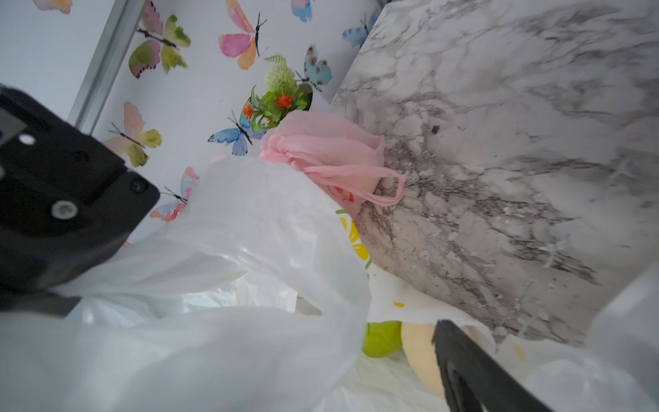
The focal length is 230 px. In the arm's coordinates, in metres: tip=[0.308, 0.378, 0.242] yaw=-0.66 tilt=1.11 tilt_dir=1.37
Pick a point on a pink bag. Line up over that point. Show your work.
Pink bag: pixel (316, 142)
Spot straight below the gripper: (473, 334)
Error right in the image ≈ -0.119 m
Error up in the image ≈ 0.229 m
Image right, in the arm's axes = (cos(yaw), sin(yaw)) = (cos(-0.66), sin(-0.66)) = (0.790, -0.613)
Image up, in the arm's axes = (-sin(yaw), cos(yaw)) = (0.613, 0.790)
Move = error right * image right + error up * image up = -0.119 * (0.790, -0.613) + 0.229 * (0.613, 0.790) = (0.046, 0.254) m
Goal = tip + move = (0.308, 0.378) + (0.046, 0.254) = (0.354, 0.632) m
Length of the move = sqrt(0.046^2 + 0.254^2) = 0.258 m
Lined up to begin with (within 0.02 m)? 0.258 >= 0.02, so no
